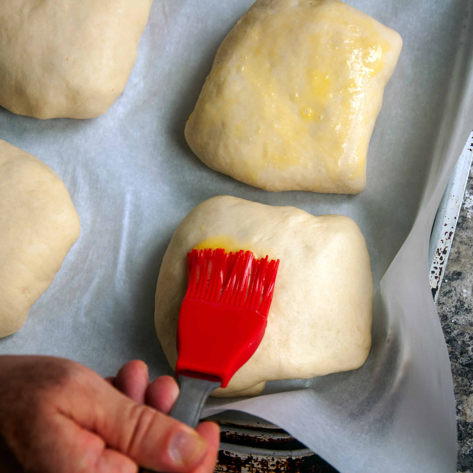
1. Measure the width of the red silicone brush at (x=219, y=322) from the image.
About 4.0 cm
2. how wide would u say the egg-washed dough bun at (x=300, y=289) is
About 10.4 cm
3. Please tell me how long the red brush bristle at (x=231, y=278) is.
About 4.2 cm
